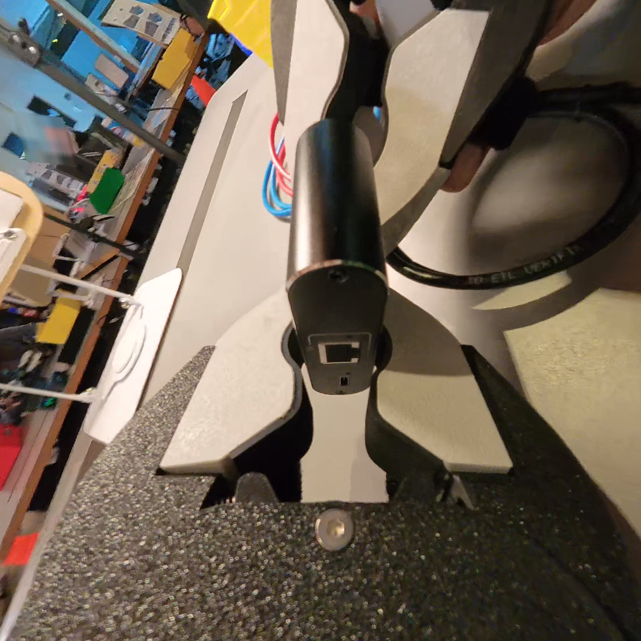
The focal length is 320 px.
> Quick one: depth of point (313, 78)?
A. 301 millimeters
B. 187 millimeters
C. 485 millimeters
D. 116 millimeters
D
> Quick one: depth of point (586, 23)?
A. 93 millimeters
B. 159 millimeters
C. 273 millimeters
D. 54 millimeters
B
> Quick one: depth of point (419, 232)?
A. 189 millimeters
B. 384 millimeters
A
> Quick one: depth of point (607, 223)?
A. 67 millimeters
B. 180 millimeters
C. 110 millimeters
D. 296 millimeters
C
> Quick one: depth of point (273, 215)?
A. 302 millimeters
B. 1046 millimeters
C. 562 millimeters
A
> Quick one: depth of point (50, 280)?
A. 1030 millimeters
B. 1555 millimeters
B
